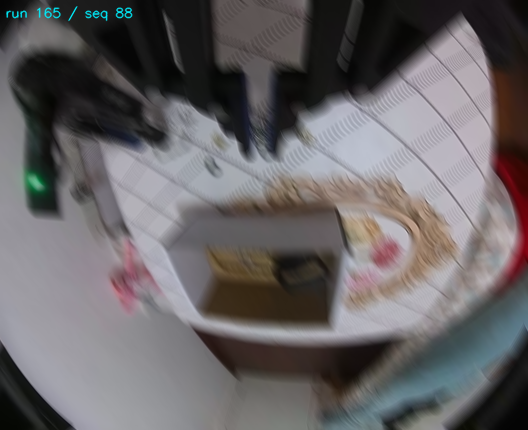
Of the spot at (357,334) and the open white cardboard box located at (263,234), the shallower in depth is the open white cardboard box located at (263,234).
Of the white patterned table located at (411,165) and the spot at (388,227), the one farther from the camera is the spot at (388,227).
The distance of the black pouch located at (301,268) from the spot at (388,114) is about 7 inches.
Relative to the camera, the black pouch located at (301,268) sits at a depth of 8 inches.
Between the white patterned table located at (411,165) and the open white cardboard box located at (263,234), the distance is 7 inches.
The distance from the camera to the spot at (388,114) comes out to 6 inches.
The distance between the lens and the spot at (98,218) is 24 inches.
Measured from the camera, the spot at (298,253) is 9 inches away.
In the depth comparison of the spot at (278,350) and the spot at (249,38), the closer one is the spot at (249,38).
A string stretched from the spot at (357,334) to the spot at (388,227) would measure 10 inches.
